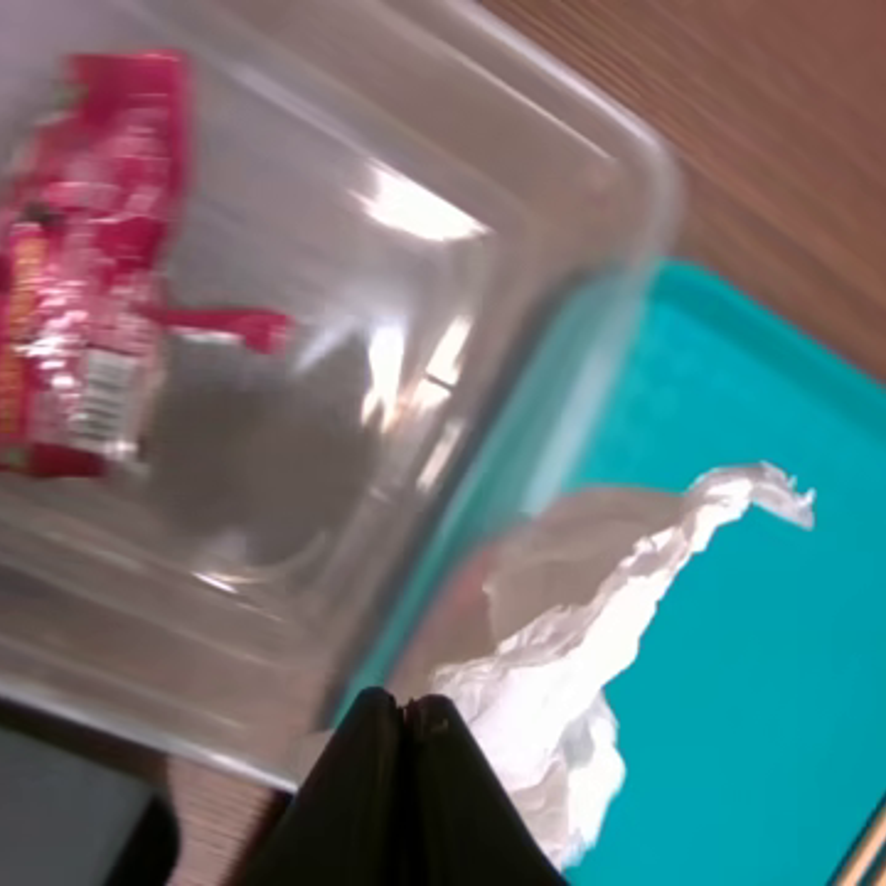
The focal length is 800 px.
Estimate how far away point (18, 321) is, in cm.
23.2
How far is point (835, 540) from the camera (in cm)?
34.1
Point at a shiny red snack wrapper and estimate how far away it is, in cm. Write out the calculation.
Position in the image: (55, 321)
Edges: (13, 167), (129, 459)
Apparent span = sqrt((129 - 13)^2 + (459 - 167)^2) = 314 px
Real span ≈ 9.4 cm
Distance = focal length * real span / apparent span = 800 * 9.4 / 314 = 23.9 cm
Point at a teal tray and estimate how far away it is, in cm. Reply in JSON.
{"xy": [828, 626], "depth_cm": 34.5}
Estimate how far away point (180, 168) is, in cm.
24.2
